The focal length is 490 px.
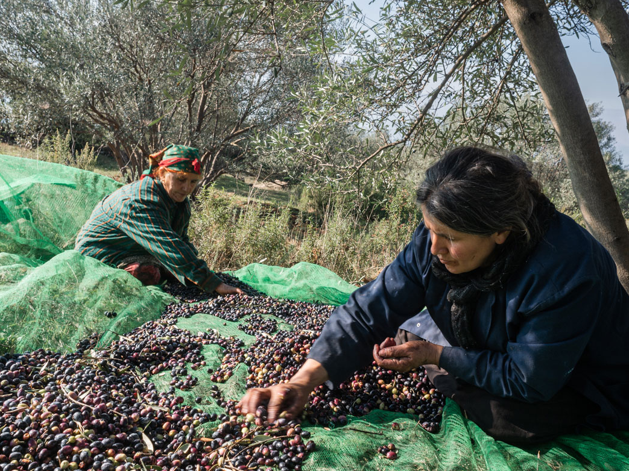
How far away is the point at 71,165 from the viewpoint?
340 inches

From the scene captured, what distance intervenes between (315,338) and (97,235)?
2.44 metres

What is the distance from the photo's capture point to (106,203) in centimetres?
443

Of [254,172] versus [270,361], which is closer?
[270,361]

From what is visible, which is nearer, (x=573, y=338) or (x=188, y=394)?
(x=573, y=338)

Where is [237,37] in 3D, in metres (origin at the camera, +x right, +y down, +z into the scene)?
(-0.54, -1.38, 3.39)

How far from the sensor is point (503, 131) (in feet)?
15.9

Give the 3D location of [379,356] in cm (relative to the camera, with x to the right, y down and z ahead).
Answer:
(30, 56, 226)

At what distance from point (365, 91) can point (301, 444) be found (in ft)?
10.7

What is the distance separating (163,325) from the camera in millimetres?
3068

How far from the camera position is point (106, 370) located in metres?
2.44

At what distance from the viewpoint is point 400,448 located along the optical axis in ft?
6.57

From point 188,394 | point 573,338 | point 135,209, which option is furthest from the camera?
point 135,209

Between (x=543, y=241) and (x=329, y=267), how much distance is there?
4.13 metres

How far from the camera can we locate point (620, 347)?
2.17 meters

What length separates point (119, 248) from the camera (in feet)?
14.3

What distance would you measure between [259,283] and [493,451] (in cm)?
285

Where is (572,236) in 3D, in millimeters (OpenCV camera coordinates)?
(1092, 4, 2049)

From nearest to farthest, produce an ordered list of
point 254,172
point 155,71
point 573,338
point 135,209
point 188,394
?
point 573,338 → point 188,394 → point 135,209 → point 155,71 → point 254,172

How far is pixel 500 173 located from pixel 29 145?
11.4 meters

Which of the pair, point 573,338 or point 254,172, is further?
point 254,172

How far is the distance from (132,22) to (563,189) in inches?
481

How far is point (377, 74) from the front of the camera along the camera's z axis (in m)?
4.46
